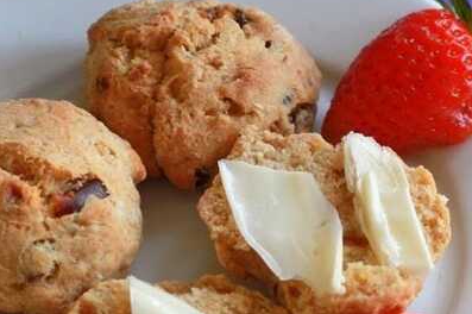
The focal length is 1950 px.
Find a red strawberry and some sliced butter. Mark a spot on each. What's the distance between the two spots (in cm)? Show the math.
Red strawberry: at (422, 82), depth ≈ 44.1 cm
Sliced butter: at (385, 205), depth ≈ 41.6 cm
Offset across the image ≈ 2.7 cm
Depth offset = 44.1 - 41.6 = 2.5 cm
Total distance = √(offset across the image² + depth offset²) = √(2.7² + 2.5²) = 3.7 cm
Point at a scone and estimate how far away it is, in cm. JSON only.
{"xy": [358, 252], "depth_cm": 41.2}
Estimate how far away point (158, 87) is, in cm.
43.8
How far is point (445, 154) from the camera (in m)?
0.447
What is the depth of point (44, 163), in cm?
41.4
